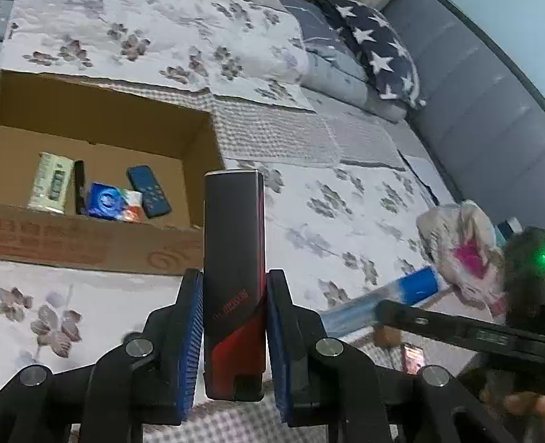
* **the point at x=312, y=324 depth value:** 9.3 centimetres.
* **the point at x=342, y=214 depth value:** 79.1 centimetres.
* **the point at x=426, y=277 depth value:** 27.9 centimetres.
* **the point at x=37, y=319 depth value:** 33.0 centimetres.
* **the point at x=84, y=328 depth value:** 36.1 centimetres.
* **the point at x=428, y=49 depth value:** 131.3 centimetres.
